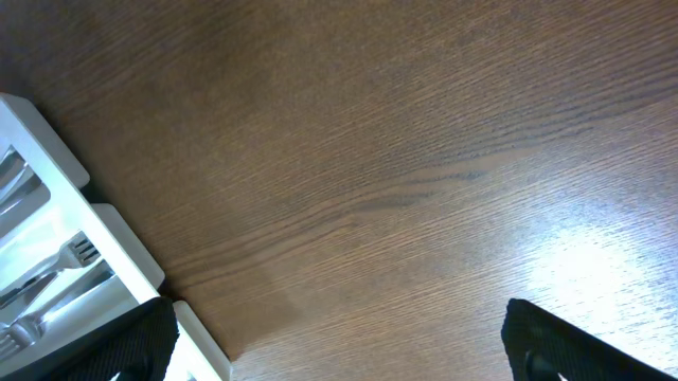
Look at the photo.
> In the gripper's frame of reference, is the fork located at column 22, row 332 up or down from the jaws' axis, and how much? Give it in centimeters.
19.3 down
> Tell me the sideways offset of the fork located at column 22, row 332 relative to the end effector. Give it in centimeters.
30.4 left
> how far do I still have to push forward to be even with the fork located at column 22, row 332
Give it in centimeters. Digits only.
16.9
